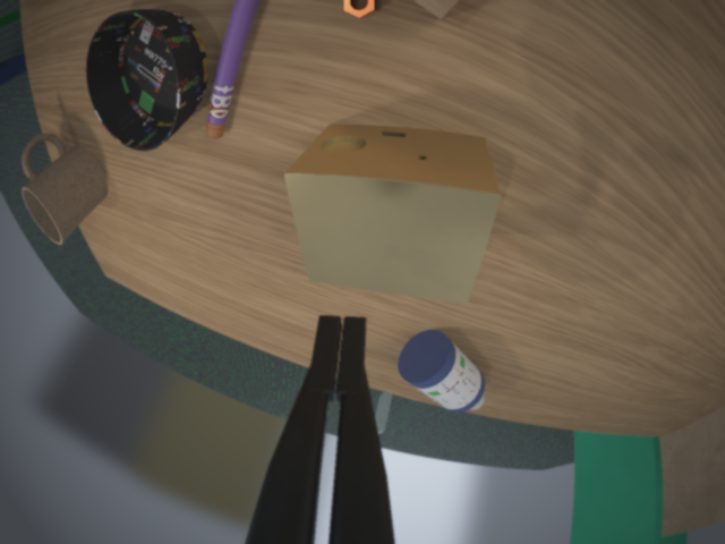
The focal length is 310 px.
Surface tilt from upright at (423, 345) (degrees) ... 0°
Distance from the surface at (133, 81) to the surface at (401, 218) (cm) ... 26 cm
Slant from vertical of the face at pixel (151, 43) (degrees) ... 90°
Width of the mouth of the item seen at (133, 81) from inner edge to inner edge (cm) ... 11 cm
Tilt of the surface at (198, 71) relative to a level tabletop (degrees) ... 79°
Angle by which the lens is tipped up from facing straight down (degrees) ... 49°
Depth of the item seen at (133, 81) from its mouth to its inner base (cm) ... 4 cm
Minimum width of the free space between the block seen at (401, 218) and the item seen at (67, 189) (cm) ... 30 cm
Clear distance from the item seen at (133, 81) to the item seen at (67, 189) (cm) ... 12 cm
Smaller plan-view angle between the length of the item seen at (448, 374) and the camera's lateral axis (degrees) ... 49°
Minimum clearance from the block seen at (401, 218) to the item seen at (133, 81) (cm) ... 9 cm
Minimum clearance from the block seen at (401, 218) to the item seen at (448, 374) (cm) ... 12 cm
